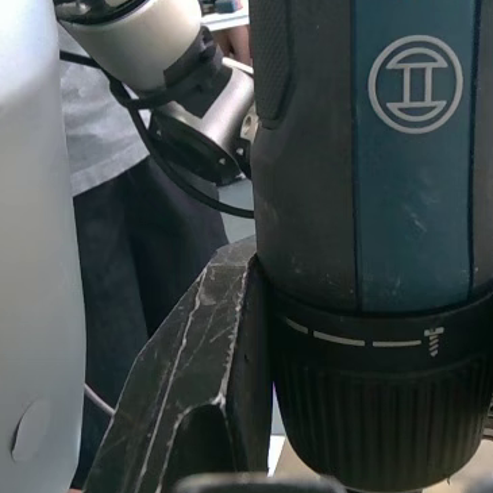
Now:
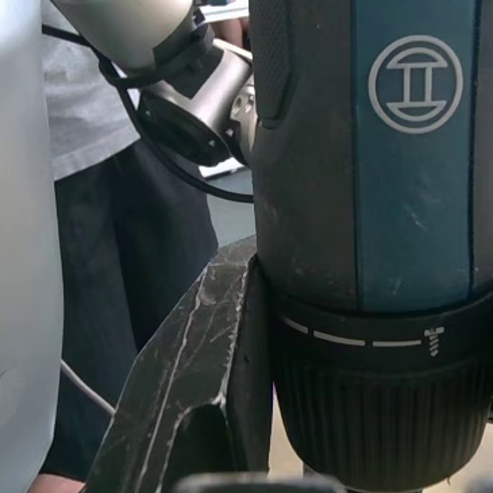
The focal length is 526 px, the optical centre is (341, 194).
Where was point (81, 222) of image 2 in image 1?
[97, 240]
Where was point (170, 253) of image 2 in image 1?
[185, 266]
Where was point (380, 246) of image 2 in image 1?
moved
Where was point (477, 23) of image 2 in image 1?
on the gripper
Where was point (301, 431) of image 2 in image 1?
on the gripper
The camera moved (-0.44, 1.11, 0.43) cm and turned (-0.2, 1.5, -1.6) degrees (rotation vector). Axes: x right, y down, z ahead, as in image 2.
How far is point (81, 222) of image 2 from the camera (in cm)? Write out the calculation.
Same point in image 1: (97, 240)
Lens distortion: small
With the camera's turn undone = (97, 240) rotated by (0.2, -1.5, 1.6) degrees = (79, 232)
Parallax in y = 232 - 222 = 10 px
Pixels from centre = 232 - 194 = 38 px
Depth = (focal length * move down - pixels from centre * move ahead) / parallax = (526 * 1.11 - 38 * 0.43) / 10 = (583.86 - 16.34) / 10 = 567.52 / 10 = 56.8 cm
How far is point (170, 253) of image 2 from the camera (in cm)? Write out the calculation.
Same point in image 1: (185, 266)
Lens distortion: small
With the camera's turn undone = (185, 266) rotated by (0.2, -1.5, 1.6) degrees = (168, 260)
Parallax in y = 260 - 253 = 7 px, too small to triangulate
Depth: about 69.0 cm
